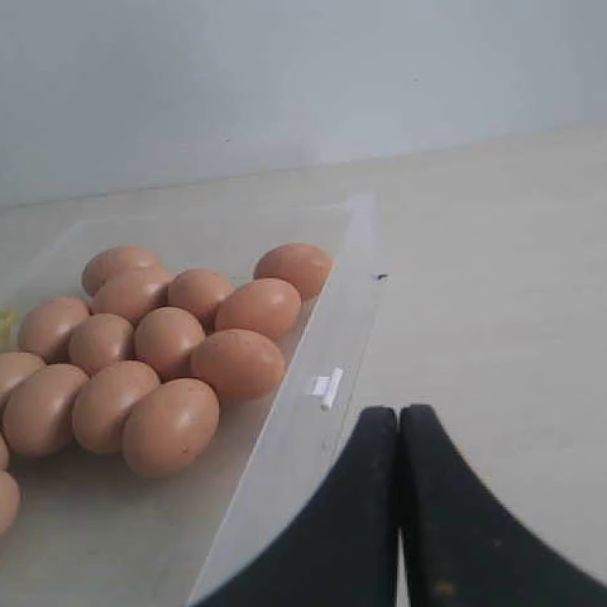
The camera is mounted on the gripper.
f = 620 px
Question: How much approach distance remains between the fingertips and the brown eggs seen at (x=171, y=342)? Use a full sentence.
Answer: Looking down the gripper's axis, the fingertips are behind the brown eggs seen at (x=171, y=342) by 24.2 centimeters.

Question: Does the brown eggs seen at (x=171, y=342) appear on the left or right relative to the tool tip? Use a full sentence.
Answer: With respect to the fingers, the brown eggs seen at (x=171, y=342) is located on the left.

